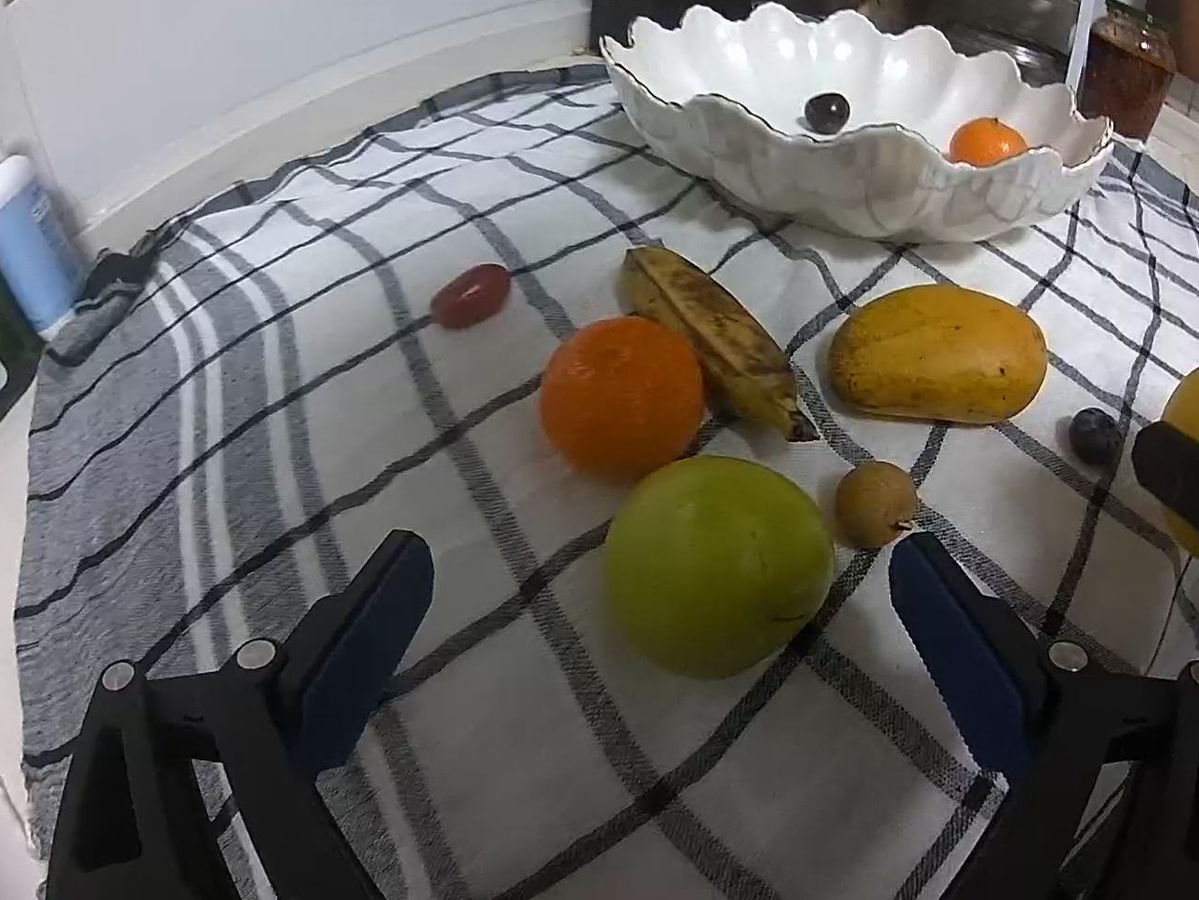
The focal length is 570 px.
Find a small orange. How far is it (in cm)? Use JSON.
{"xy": [621, 391], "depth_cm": 14.5}
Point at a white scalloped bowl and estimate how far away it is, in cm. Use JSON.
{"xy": [890, 181], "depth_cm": 18.6}
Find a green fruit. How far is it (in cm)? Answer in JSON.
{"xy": [714, 550], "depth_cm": 10.2}
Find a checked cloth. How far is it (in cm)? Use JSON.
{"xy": [255, 399], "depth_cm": 18.8}
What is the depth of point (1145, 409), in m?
0.17
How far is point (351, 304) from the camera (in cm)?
22.7
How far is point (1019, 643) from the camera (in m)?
0.07
